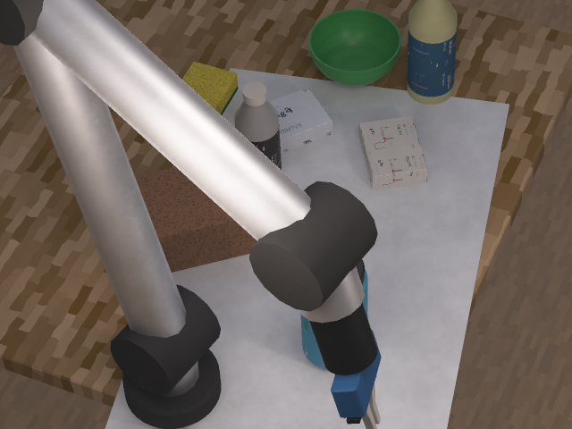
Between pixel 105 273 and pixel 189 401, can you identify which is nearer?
pixel 189 401

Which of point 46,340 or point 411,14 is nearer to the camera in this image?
point 46,340

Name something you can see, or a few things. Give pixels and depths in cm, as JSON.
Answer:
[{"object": "box", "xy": [301, 119], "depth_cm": 231.5}]

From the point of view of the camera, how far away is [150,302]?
6.250ft

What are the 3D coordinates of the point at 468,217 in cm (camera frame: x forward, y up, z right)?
(222.5, -0.4, 23.5)

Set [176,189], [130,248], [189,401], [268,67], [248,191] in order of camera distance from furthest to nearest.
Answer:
[268,67]
[176,189]
[189,401]
[130,248]
[248,191]

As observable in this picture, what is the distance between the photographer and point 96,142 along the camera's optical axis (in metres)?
1.764

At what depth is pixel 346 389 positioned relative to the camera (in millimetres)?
1738

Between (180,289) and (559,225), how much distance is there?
1479 mm

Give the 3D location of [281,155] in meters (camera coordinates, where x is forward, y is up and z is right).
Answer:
(2.309, 0.079, -0.005)

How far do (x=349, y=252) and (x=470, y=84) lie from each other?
773mm

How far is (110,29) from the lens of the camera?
1.651 metres

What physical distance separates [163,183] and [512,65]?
21.49 inches

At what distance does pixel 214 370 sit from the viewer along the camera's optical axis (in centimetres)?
203.8

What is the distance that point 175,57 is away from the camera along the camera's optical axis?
244.3 cm

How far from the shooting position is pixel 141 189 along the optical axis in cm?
218.1

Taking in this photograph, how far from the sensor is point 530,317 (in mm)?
3169

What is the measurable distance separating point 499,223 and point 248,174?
2.111 feet
